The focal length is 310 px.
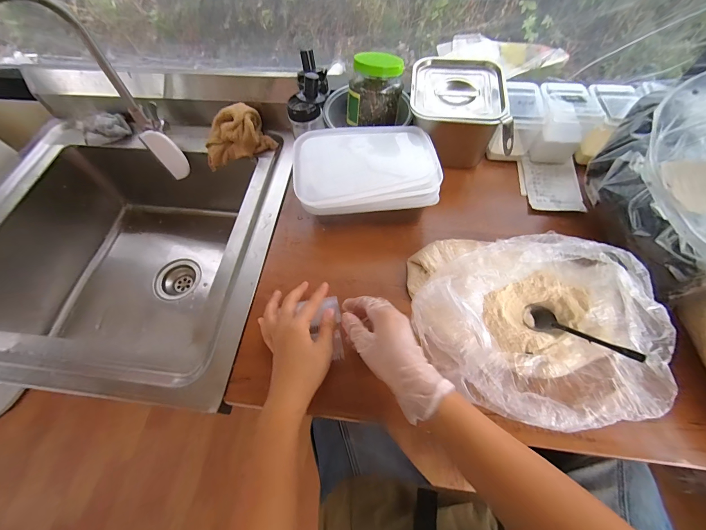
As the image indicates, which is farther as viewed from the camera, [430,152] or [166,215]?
[166,215]

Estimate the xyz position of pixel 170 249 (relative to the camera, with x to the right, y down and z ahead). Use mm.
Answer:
(-542, -47, 920)

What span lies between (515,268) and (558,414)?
17.1 cm

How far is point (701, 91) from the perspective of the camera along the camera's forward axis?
11.43 inches

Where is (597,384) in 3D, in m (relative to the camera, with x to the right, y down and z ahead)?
(0.280, 0.137, 0.355)

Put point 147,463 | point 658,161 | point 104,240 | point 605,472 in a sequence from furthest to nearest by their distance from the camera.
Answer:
point 147,463 → point 104,240 → point 605,472 → point 658,161

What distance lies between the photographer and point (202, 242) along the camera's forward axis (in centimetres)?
96.2

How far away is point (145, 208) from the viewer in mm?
892

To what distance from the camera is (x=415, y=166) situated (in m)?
0.477

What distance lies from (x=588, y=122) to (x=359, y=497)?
0.733 metres

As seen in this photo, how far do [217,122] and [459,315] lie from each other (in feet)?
1.954

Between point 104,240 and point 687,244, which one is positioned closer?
point 687,244

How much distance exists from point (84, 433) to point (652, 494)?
5.626 feet

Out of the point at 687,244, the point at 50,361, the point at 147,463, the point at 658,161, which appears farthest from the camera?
the point at 147,463

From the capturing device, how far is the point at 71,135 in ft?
2.363

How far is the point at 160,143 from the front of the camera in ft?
2.134

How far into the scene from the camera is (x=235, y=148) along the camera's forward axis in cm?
64.9

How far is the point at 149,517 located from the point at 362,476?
1.068m

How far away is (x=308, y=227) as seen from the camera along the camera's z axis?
21.65 inches

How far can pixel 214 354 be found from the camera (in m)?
0.446

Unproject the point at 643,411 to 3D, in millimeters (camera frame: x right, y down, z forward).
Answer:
(314, 158, 334)

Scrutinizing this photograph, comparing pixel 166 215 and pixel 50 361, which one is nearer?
pixel 50 361

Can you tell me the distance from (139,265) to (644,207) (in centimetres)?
107.9
